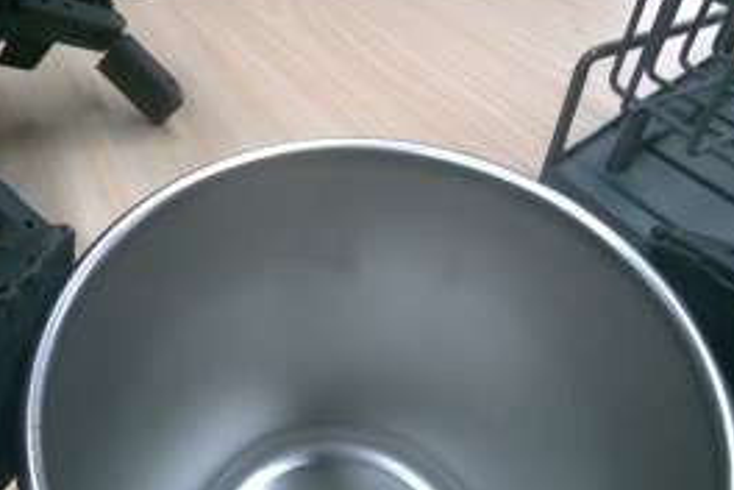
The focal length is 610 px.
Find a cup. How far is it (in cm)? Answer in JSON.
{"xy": [376, 290], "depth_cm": 9.7}
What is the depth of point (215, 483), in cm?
9.5
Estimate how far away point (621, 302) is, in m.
0.078
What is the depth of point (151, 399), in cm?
8.5
